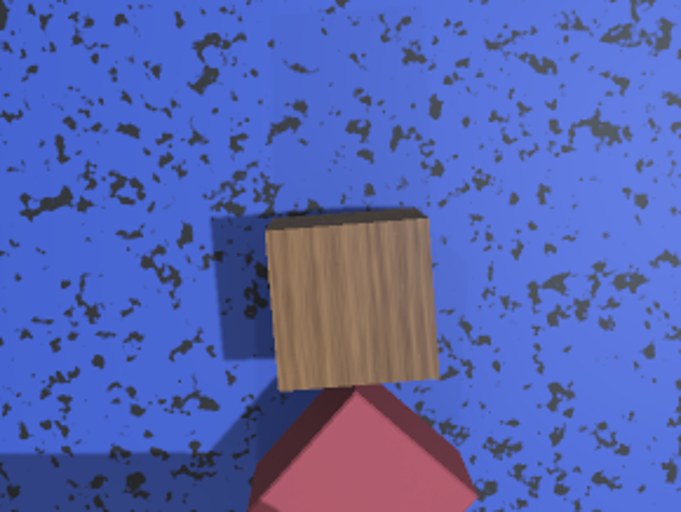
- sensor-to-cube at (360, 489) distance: 10 inches
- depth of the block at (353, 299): 10 inches
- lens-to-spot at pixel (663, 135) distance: 11 inches
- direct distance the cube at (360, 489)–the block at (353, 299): 2 inches
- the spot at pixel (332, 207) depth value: 11 inches
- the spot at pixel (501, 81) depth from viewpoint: 11 inches
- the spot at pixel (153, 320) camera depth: 11 inches
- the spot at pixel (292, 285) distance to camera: 10 inches
